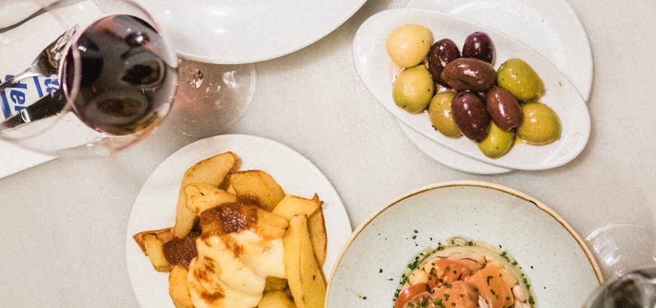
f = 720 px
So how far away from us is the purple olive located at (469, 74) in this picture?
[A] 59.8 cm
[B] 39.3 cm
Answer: [B]
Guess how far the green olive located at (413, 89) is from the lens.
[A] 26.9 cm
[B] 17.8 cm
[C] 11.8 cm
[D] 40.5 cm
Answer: [D]
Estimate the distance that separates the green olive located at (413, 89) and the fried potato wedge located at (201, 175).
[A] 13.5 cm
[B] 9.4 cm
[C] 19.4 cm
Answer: [A]
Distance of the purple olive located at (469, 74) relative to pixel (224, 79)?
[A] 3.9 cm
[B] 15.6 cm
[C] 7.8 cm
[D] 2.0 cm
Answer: [B]
